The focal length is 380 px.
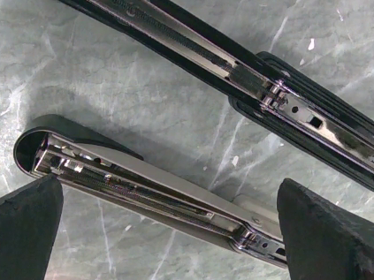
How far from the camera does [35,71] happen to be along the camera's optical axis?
18.8 cm

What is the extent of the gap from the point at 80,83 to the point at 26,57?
0.028 m

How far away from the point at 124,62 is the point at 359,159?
0.495ft

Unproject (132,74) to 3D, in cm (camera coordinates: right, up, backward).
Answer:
(-2.9, 3.4, -20.1)

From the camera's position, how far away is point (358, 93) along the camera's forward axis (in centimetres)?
24.4

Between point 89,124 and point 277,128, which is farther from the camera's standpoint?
point 277,128

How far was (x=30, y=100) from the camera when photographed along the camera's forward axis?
0.633ft

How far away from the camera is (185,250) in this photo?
264mm

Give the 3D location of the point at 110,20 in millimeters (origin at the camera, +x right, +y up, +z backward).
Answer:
(-33, 52, -163)

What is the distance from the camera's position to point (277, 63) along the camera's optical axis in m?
0.212

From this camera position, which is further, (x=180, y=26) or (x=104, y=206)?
(x=104, y=206)

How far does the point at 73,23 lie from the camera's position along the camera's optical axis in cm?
18.2

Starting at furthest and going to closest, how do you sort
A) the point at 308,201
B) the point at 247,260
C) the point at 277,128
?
the point at 247,260 → the point at 277,128 → the point at 308,201

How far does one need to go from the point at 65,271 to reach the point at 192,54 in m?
0.164

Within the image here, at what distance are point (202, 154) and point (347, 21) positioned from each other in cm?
11.4

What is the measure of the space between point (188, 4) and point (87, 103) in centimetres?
7.3

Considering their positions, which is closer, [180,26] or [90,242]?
[180,26]

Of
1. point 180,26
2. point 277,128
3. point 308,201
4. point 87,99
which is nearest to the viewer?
point 308,201

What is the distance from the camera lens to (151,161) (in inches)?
8.92

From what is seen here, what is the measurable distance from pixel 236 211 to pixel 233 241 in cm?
2.1

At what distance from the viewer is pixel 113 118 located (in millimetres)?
209

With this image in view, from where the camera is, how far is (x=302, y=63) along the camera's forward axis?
0.734 ft

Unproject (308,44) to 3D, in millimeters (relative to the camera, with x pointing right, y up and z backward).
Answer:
(69, 55, -219)
